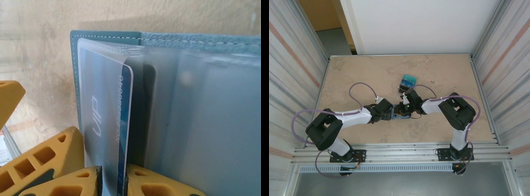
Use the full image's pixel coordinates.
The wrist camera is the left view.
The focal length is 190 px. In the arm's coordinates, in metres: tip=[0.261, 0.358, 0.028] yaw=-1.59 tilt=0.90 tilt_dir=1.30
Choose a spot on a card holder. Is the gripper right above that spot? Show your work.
Card holder: at (164, 39)
Going straight down, the gripper lands at: (112, 173)
Gap right in the image ≈ 0.017 m
Gap up in the image ≈ 0.063 m
Image right, in the arm's axes = (cos(yaw), sin(yaw)) = (cos(-1.59), sin(-1.59)) = (-0.019, -1.000)
Image up, in the arm's axes = (-sin(yaw), cos(yaw)) = (1.000, -0.019)
Move = gap right × image right + gap up × image up = 0.017 × (-0.019, -1.000) + 0.063 × (1.000, -0.019) = (0.063, -0.018) m
Goal = tip + move = (0.261, 0.358) + (0.063, -0.018) = (0.324, 0.340) m
Distance to move = √(0.063² + (-0.018)²) = 0.066 m
Lined up (within 0.02 m)? 0.066 ≥ 0.02, so no
